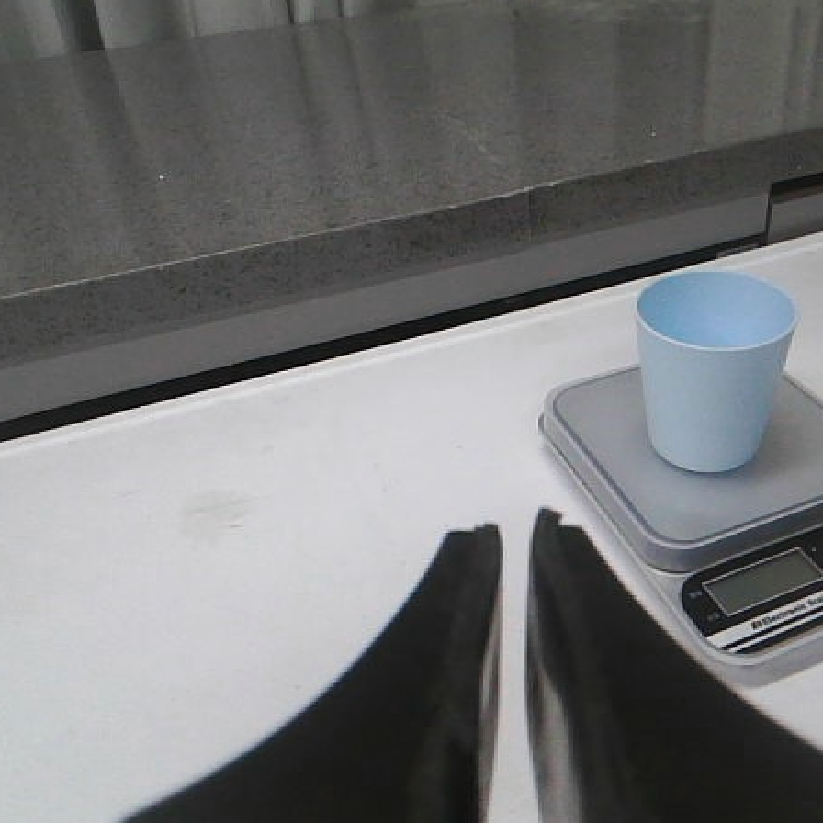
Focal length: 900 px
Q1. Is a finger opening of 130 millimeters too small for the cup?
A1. Nope

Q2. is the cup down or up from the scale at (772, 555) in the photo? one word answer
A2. Up

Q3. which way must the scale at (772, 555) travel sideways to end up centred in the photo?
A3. Left

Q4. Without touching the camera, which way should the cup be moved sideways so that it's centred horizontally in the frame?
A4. Left

